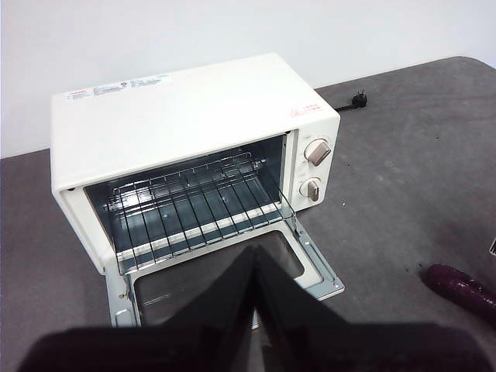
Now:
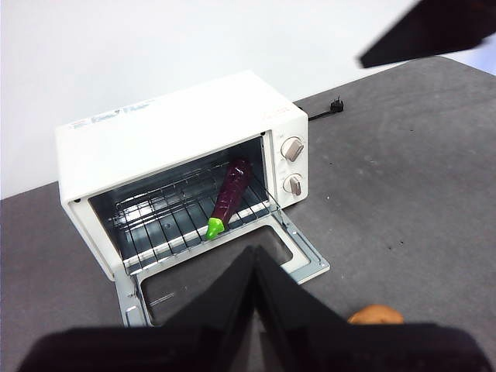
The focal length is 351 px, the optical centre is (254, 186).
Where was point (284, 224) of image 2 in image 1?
[296, 232]
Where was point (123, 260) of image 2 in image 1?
[116, 253]
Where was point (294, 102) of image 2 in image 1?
[315, 90]
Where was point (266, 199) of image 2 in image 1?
[279, 200]
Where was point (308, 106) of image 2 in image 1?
[328, 96]
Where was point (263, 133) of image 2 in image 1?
[287, 132]
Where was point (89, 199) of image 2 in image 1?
[84, 188]
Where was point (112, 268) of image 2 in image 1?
[103, 261]
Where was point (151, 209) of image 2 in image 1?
[151, 197]
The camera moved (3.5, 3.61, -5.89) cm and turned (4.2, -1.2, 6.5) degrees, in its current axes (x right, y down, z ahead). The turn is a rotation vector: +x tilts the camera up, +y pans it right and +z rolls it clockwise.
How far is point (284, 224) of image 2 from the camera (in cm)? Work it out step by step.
Match in image 1: (296, 232)
Lens distortion: small
Corrected for the turn = (296, 232) rotated by (-4.2, 1.2, -6.5) degrees = (311, 253)
Parallax in y = 253 − 224 = 29 px
Pixels from centre = 253 − 186 = 67 px
Depth = (focal length × move down − pixels from centre × move ahead) / parallax = (351 × 3.61 − 67 × (-5.89)) / 29 = (1267.11 − (-394.63)) / 29 = 1661.74 / 29 = 57.3 cm
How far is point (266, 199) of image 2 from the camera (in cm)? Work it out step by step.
Match in image 1: (279, 200)
Lens distortion: small
Corrected for the turn = (279, 200) rotated by (-4.2, 1.2, -6.5) degrees = (289, 223)
Parallax in y = 223 − 199 = 24 px
Pixels from centre = 223 − 186 = 37 px
Depth = (focal length × move down − pixels from centre × move ahead) / parallax = (351 × 3.61 − 37 × (-5.89)) / 24 = (1267.11 − (-217.93)) / 24 = 1485.04 / 24 = 61.9 cm
